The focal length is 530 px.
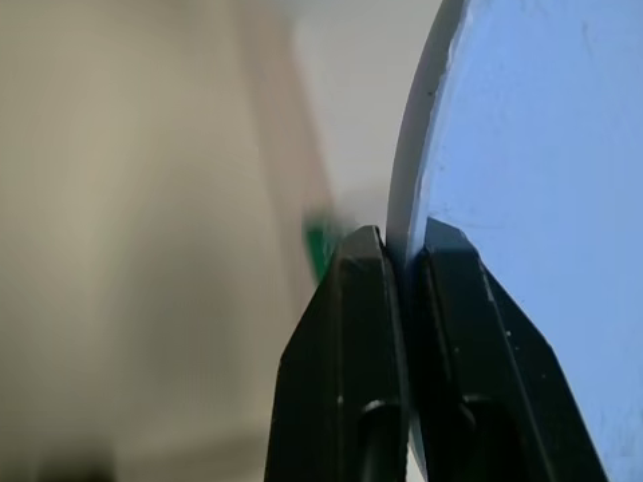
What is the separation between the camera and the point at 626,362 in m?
0.160

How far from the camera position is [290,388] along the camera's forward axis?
2.54 inches

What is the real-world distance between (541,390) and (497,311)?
0.037 feet

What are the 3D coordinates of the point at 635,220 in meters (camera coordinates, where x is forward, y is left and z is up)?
(0.153, -0.093, 0.006)

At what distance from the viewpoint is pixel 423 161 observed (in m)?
0.077

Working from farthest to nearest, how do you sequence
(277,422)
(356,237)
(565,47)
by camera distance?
(565,47) → (356,237) → (277,422)

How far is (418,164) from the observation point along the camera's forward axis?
7.7 centimetres

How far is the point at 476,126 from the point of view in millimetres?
110

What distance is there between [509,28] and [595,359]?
9.7cm

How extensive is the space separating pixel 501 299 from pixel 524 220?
0.058 meters

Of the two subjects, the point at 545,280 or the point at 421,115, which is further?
the point at 545,280

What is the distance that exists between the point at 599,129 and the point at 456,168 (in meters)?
0.054

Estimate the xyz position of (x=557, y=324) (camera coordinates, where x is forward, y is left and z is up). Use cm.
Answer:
(13.8, -6.2, -2.2)

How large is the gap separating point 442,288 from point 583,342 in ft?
0.310

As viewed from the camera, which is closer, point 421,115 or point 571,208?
point 421,115

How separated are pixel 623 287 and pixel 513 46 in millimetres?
85

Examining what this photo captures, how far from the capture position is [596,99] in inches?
5.20

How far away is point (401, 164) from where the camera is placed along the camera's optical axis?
0.272 ft

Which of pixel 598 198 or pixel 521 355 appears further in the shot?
pixel 598 198

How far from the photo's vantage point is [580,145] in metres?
0.131

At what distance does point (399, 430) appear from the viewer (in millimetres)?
62

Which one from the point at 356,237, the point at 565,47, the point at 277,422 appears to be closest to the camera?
the point at 277,422

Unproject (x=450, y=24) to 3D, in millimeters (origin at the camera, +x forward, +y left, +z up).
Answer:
(80, -20, 34)
